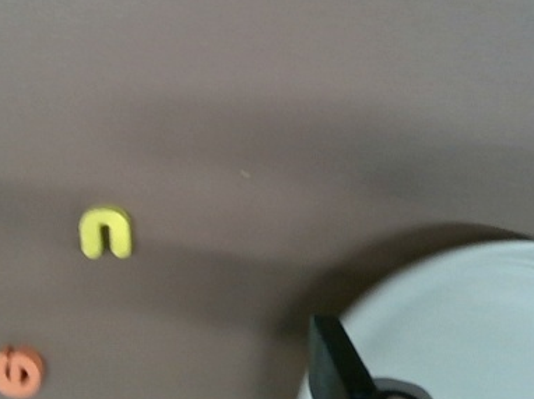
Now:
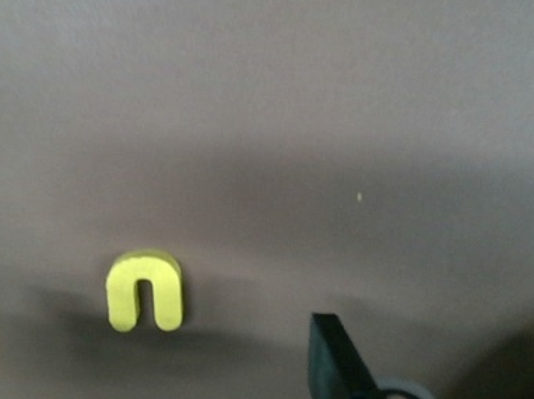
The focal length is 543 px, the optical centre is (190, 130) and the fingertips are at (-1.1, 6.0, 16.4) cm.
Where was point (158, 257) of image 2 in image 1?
[114, 210]
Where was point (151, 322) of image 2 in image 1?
[110, 252]
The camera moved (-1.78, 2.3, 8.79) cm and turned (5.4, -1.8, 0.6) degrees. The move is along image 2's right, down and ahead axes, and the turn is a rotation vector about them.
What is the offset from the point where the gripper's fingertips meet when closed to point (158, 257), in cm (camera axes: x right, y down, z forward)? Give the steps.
In image 1: (114, 210)
Lens distortion: small
Without the rotation = (114, 210) rotated by (-5.4, 1.8, -0.6) degrees = (131, 263)
Disparity in x = 131 - 158 = -27 px
Pixels from centre = 131 - 190 = -59 px
Depth = (focal length · move right - pixels from centre · move ahead) / disparity = (543 · (-1.78) - (-59) · 8.79) / (-27) = (-966.54 - (-518.61)) / (-27) = -447.93 / (-27) = 16.6 cm
Right of the camera = (x - centre x) · depth / focal length = (158 - 190) · 16.6 / 543 = -1.0 cm
Down from the camera = (y - centre y) · depth / focal length = (257 - 130) · 16.6 / 543 = 3.9 cm
Offset = (right, down, depth) - fingertips = (-1.0, 3.9, 16.6) - (-1.1, 6.0, 16.4) = (0.1, -2.1, 0.2) cm
Between the fingers? no
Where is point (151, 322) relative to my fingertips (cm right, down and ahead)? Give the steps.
In image 1: (110, 252)
Lens distortion: small
Without the rotation = (110, 252) rotated by (-5.4, 1.8, -0.6) degrees = (127, 307)
Disparity in x = 127 - 151 = -24 px
Pixels from centre = 127 - 190 = -63 px
Depth = (focal length · move right - pixels from centre · move ahead) / disparity = (543 · (-1.78) - (-63) · 8.79) / (-24) = (-966.54 - (-553.77)) / (-24) = -412.77 / (-24) = 17.2 cm
Right of the camera = (x - centre x) · depth / focal length = (151 - 190) · 17.2 / 543 = -1.2 cm
Down from the camera = (y - centre y) · depth / focal length = (322 - 130) · 17.2 / 543 = 6.1 cm
Offset = (right, down, depth) - fingertips = (-1.2, 6.1, 17.2) - (-1.1, 6.0, 16.4) = (-0.1, 0.1, 0.8) cm
Between the fingers? maybe
